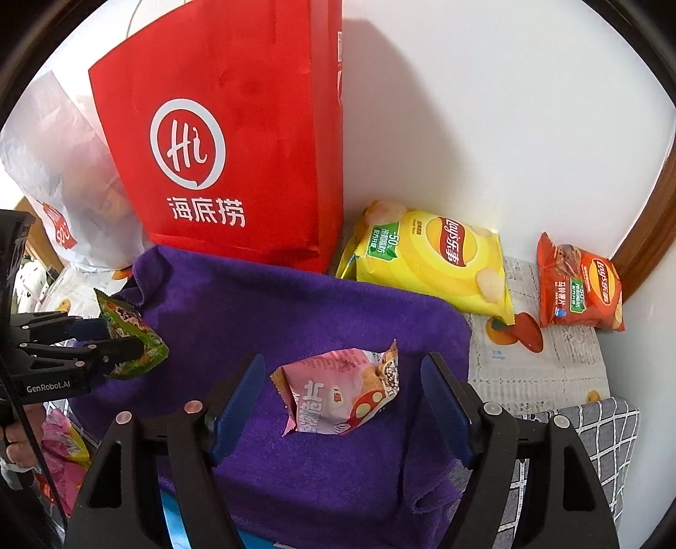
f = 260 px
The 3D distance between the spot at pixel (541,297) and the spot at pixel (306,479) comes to 31 centimeters.
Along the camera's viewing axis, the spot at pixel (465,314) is 25 centimeters out.
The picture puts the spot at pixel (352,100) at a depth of 21 centimeters.
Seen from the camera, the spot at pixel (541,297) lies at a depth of 25 centimeters.
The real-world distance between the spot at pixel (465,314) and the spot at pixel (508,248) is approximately 14 centimeters.
